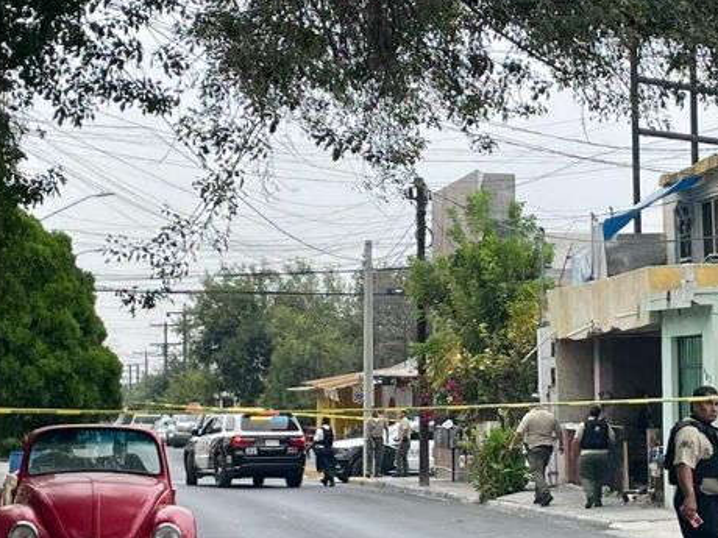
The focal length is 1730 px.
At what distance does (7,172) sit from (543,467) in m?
15.4

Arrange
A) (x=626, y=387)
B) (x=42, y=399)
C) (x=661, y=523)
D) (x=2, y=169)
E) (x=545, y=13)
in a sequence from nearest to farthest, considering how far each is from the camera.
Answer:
(x=545, y=13), (x=2, y=169), (x=661, y=523), (x=626, y=387), (x=42, y=399)

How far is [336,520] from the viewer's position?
87.6ft

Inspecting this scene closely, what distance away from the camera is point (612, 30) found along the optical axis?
12.9m

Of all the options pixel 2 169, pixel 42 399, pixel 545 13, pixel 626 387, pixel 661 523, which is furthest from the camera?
pixel 42 399

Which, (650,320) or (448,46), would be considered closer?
(448,46)

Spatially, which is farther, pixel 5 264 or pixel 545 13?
pixel 5 264

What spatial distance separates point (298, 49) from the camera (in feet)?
45.6

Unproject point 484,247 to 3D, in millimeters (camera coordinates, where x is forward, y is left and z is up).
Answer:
(43917, -3192, 558)

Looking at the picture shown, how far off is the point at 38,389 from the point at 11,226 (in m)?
26.3

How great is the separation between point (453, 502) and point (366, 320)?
57.8 ft

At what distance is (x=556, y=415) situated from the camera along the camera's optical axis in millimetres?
33668

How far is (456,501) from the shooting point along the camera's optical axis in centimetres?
3404

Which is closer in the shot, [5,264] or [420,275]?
[5,264]

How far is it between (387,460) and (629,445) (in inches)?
717

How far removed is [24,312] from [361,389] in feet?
153

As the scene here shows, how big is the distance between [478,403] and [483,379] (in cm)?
61

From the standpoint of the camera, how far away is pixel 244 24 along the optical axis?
47.4 feet

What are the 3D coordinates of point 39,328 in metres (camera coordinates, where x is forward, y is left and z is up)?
(43.60, 7.87, -1.48)

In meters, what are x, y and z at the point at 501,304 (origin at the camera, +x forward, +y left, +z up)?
(43.97, -3.64, -0.91)

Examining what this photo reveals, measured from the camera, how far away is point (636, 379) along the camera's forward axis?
34.1 metres

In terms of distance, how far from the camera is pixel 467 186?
57.1 metres

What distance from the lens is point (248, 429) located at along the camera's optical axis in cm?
4049
